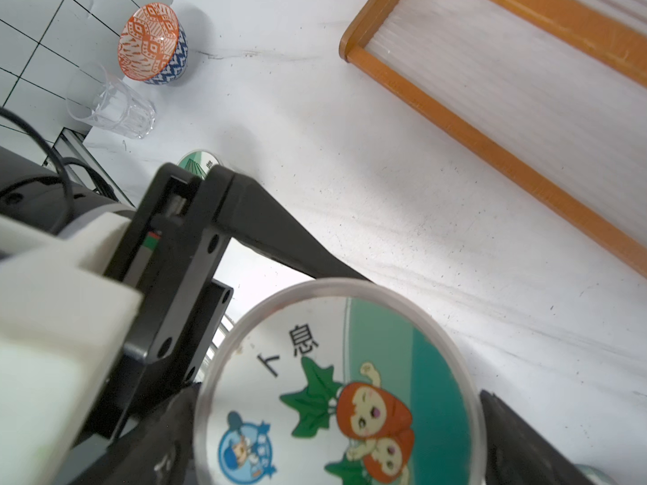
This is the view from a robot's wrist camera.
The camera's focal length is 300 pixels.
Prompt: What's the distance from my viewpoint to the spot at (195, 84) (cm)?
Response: 50.1 centimetres.

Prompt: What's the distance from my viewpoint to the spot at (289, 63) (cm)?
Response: 44.9 centimetres.

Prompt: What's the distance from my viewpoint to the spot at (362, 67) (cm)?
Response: 39.6 centimetres.

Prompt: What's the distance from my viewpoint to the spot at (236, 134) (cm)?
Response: 46.7 centimetres.

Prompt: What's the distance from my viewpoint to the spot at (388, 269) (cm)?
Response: 37.9 centimetres.

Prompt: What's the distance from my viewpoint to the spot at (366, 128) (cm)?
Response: 40.4 centimetres.

